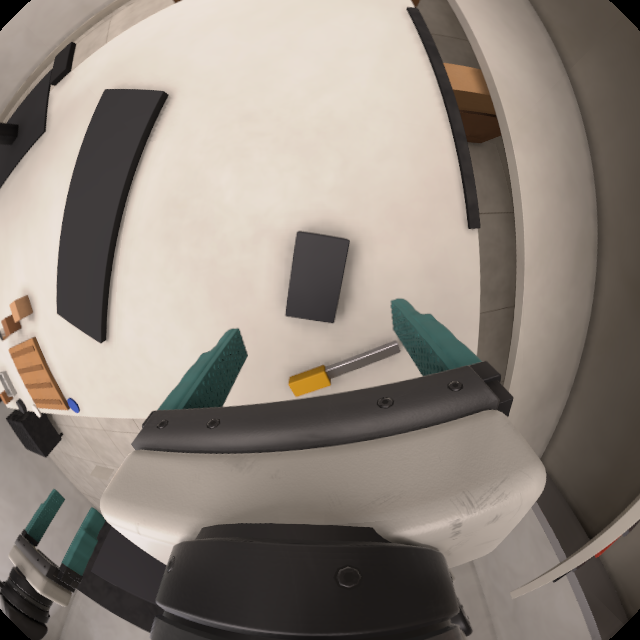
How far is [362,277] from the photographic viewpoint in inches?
13.58

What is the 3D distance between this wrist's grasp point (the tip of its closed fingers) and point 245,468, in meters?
0.138

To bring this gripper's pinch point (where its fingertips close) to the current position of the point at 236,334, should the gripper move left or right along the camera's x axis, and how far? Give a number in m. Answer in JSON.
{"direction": "left", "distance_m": 0.056}

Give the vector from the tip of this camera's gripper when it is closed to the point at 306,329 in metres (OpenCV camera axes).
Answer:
(-0.017, 0.007, 0.186)

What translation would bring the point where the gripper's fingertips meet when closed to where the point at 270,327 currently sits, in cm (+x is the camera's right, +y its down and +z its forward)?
(-6.9, 0.4, 18.4)

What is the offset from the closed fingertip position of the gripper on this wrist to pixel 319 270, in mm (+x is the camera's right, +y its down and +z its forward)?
(2, -67, 128)

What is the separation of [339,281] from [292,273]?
5.9 cm

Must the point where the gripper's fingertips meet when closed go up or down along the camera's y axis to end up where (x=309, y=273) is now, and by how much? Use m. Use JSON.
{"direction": "up", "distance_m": 0.064}

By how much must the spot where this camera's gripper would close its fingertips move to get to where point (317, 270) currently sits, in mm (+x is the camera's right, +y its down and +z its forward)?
(0, -67, 128)

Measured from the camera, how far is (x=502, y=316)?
3.803 feet

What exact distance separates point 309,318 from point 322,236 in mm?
105

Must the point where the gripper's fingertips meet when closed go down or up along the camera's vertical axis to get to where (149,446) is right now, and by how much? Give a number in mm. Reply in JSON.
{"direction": "down", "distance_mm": 32}

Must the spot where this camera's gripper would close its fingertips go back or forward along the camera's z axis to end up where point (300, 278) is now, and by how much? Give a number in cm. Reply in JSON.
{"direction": "forward", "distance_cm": 13.1}

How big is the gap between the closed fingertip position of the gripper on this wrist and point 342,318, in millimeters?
184

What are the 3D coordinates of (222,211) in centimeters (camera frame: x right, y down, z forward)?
(-13.0, -14.5, 31.0)

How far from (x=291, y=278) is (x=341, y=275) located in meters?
0.062

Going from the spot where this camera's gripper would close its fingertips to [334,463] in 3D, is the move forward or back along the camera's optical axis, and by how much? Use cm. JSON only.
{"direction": "back", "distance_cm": 13.6}

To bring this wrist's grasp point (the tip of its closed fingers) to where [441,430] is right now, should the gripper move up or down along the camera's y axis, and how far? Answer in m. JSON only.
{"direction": "down", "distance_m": 0.018}

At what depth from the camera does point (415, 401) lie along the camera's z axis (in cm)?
6.3

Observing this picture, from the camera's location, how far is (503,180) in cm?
90.8
